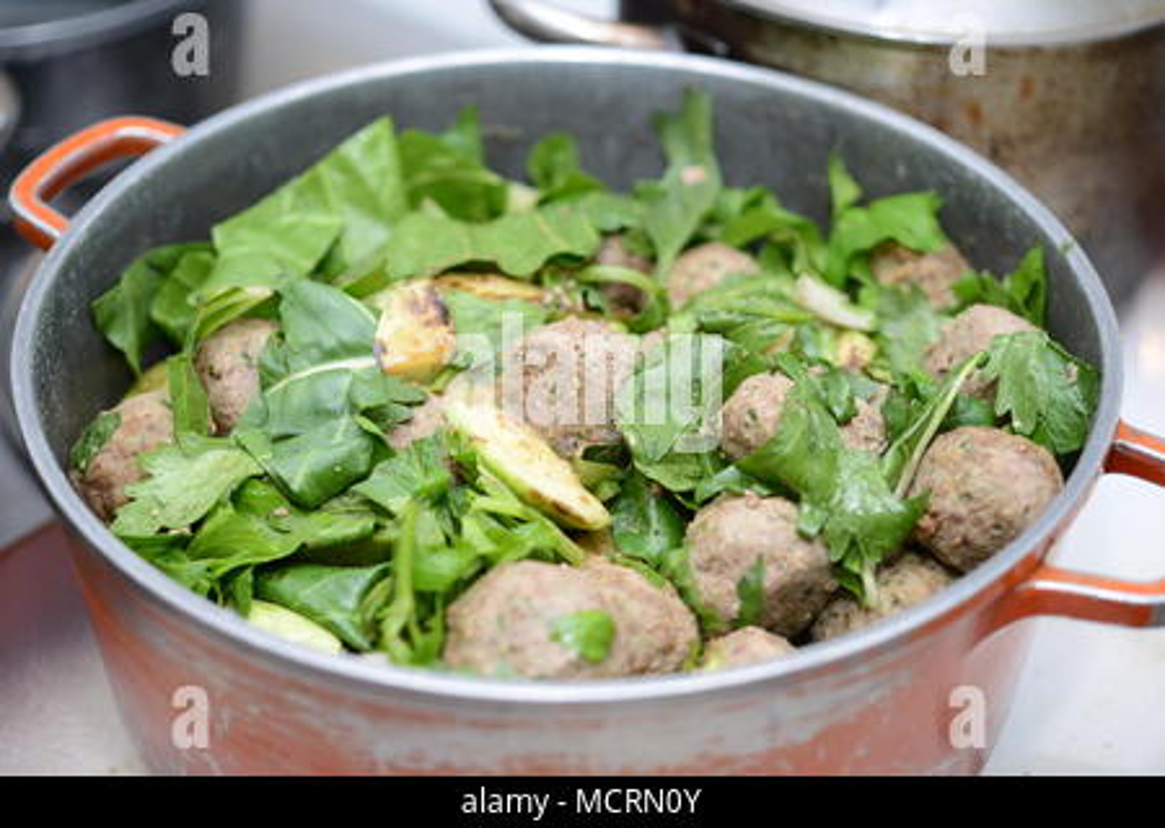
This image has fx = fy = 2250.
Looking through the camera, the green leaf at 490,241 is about 28.6 in away.
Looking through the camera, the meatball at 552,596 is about 22.5 in away.
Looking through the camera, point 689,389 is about 25.3 in away.
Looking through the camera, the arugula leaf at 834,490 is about 24.2 in away.
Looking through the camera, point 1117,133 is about 30.4 in away.
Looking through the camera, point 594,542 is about 25.2 in away.
